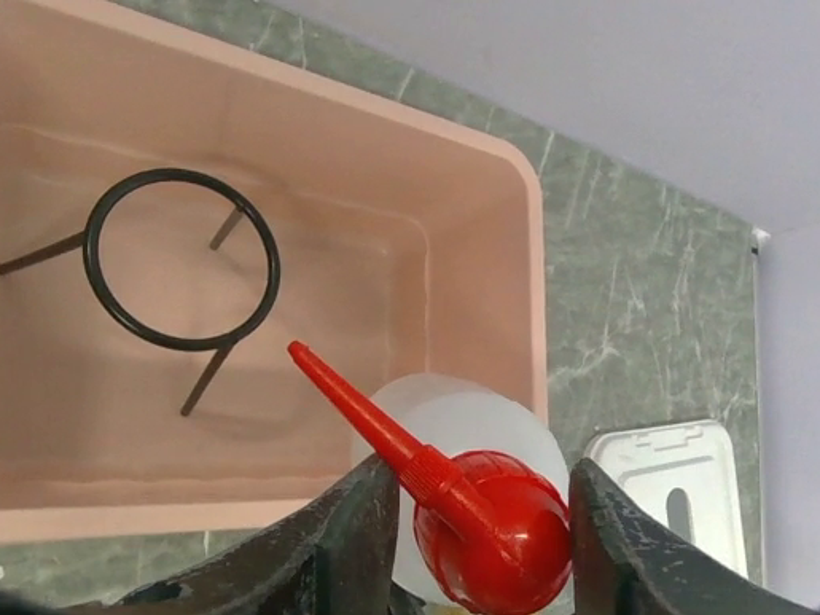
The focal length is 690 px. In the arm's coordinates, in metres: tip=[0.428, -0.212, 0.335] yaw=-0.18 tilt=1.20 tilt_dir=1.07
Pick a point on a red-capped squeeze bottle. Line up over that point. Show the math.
Red-capped squeeze bottle: pixel (492, 517)
Where the gripper would land: (165, 496)
Gap right in the image ≈ -0.005 m, after correcting for the viewing angle (in raw pixels, the point is right of the landing spot)
Gap up in the image ≈ -0.010 m
Image right, in the arm's axes = (cos(yaw), sin(yaw)) = (cos(-0.18), sin(-0.18)) = (0.984, -0.179)
Image up, in the arm's axes = (-sin(yaw), cos(yaw)) = (0.179, 0.984)
Move = gap right × image right + gap up × image up = -0.005 × (0.984, -0.179) + (-0.010) × (0.179, 0.984) = (-0.007, -0.009) m
New position = tip + move = (0.428, -0.212) + (-0.007, -0.009) = (0.421, -0.221) m
Length of the move = √((-0.007)² + (-0.009)²) = 0.011 m
Lined up to begin with (within 0.02 m)? 0.011 < 0.02, so yes
